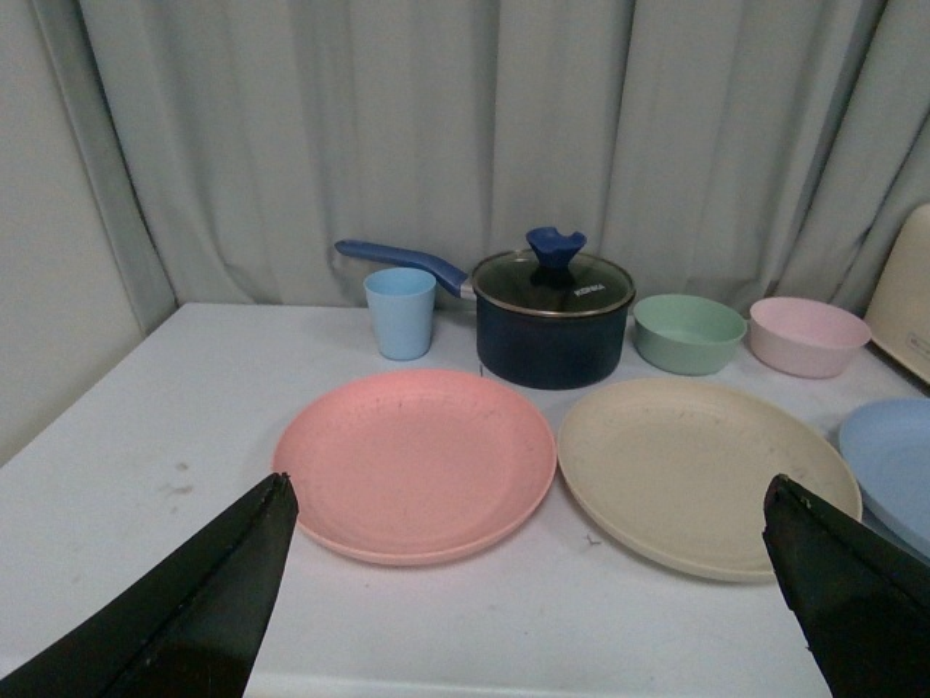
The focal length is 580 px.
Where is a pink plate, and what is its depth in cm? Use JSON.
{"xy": [414, 460], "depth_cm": 48.9}
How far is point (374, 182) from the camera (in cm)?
63.3
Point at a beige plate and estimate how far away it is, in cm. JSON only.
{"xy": [705, 471], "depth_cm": 47.4}
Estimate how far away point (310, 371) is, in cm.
62.2
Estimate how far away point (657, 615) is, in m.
0.368
